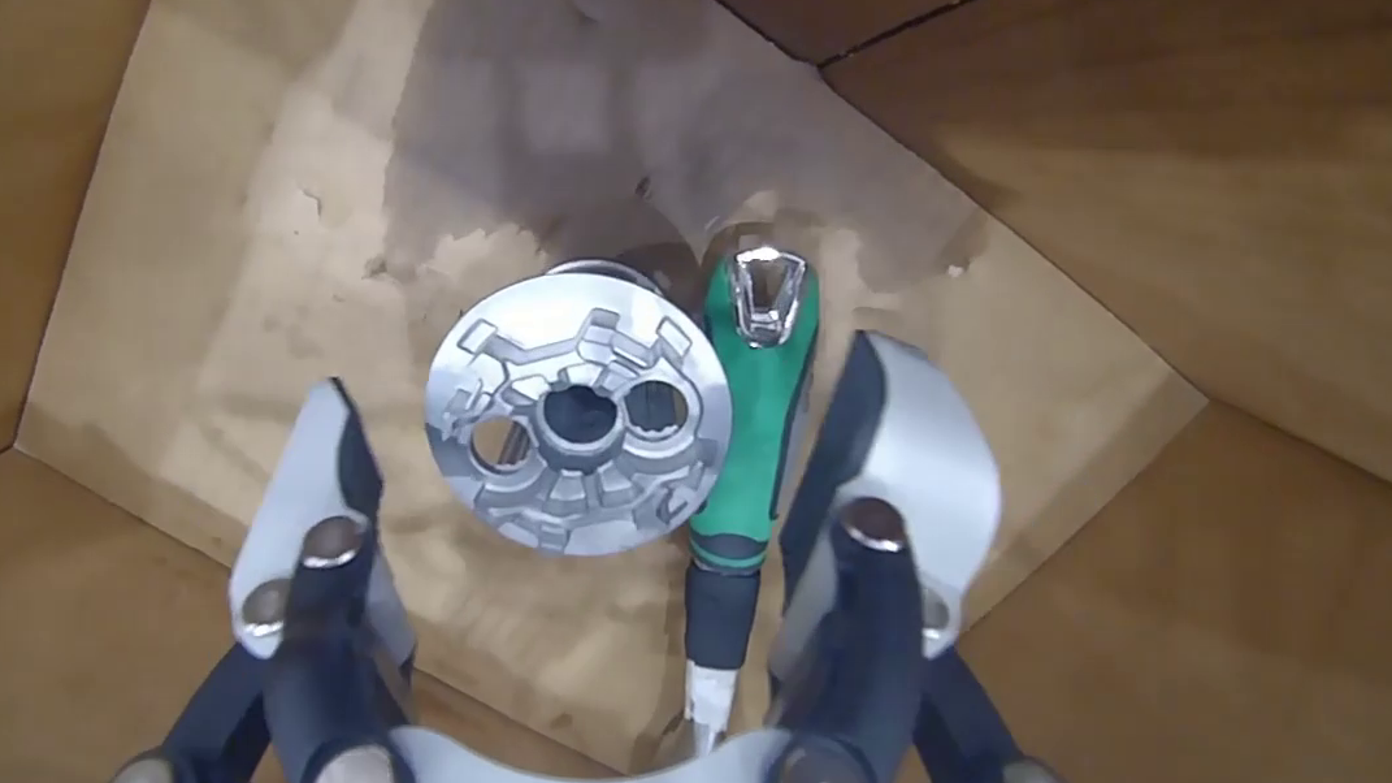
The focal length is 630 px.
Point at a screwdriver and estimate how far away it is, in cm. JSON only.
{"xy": [763, 445], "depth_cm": 15.3}
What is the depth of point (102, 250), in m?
0.168
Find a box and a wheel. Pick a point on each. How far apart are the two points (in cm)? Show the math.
Box: pixel (193, 40), depth ≈ 14.9 cm
Wheel: pixel (579, 432), depth ≈ 11.6 cm
Difference across the image ≈ 13.2 cm
Depth difference = 14.9 − 11.6 = 3.3 cm
Total distance = √(difference across the image² + depth difference²) = √(13.2² + 3.3²) = 13.6 cm
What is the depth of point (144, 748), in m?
0.151
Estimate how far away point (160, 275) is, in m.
0.171
